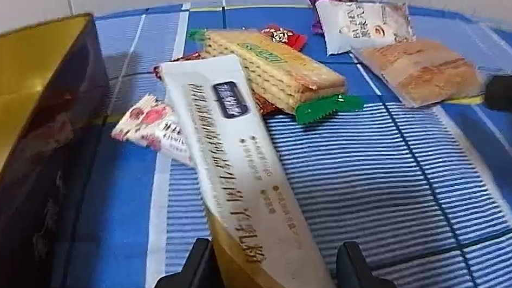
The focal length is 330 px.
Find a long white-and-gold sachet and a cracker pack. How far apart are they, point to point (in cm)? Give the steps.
Long white-and-gold sachet: at (245, 184), depth ≈ 12.6 cm
Cracker pack: at (278, 70), depth ≈ 17.2 cm
Gap in the image plane ≈ 5.8 cm
Depth gap = 17.2 - 12.6 = 4.6 cm
Straight-line distance = √(gap in the image plane² + depth gap²) = √(5.8² + 4.6²) = 7.4 cm
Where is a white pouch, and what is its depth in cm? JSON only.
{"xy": [359, 24], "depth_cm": 24.4}
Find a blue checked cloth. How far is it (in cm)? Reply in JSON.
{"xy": [386, 195], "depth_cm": 15.2}
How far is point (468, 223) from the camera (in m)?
0.141
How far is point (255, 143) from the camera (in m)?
0.139
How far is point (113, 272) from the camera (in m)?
0.120
